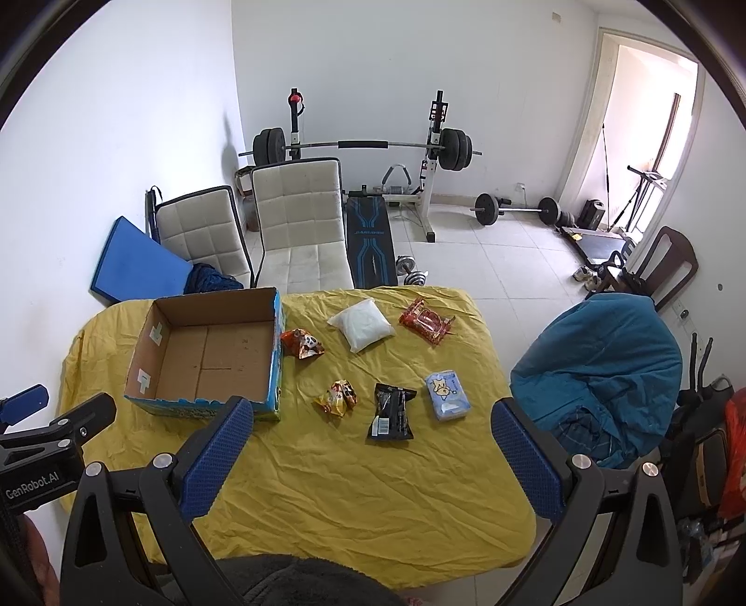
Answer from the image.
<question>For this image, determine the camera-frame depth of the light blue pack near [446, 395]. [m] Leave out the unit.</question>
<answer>0.526</answer>
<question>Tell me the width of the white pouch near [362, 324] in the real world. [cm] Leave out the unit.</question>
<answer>9.7</answer>
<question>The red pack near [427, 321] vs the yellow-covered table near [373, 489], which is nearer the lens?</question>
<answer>yellow-covered table</answer>
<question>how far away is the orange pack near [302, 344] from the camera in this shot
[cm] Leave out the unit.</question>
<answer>58.0</answer>
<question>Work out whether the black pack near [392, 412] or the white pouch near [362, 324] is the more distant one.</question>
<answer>white pouch</answer>
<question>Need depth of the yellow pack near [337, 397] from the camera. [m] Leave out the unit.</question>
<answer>0.519</answer>
